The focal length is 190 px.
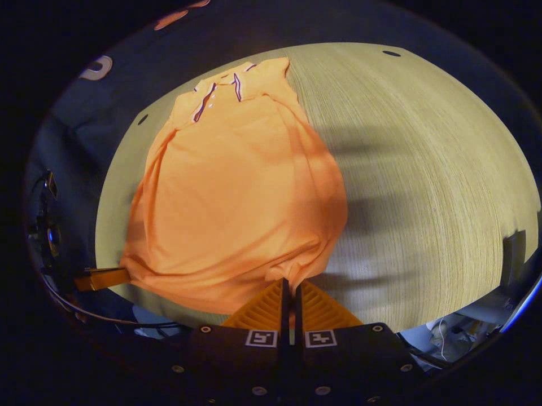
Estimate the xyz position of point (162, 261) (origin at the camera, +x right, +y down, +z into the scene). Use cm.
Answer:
(-14.1, 8.3, 19.0)

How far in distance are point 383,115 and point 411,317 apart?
0.866ft

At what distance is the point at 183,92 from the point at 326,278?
631mm

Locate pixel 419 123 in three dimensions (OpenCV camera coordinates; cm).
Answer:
(18.5, -11.9, 15.1)

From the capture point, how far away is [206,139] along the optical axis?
0.774 feet

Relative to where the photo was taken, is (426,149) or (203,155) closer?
(426,149)

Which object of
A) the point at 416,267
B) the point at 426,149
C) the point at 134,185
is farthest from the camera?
the point at 134,185

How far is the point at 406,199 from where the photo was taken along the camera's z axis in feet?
0.45

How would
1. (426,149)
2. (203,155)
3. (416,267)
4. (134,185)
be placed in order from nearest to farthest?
1. (416,267)
2. (426,149)
3. (203,155)
4. (134,185)

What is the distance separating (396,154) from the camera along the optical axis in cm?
15.2

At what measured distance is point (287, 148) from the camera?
187mm

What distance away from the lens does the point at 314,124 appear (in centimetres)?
19.6

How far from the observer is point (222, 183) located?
0.642ft

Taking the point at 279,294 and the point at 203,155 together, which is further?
the point at 203,155

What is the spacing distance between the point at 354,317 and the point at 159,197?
0.27m

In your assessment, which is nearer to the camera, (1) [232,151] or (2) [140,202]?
(1) [232,151]

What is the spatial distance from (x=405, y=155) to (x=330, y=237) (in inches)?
5.11

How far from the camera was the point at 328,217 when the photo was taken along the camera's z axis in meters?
0.15

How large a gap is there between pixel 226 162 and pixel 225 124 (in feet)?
0.27

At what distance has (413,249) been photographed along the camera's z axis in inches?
4.73

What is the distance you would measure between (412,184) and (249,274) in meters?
0.19

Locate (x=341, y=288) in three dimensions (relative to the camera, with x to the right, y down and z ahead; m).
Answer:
(0.059, 0.085, 0.132)

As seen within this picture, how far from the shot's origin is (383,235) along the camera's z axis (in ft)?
0.44
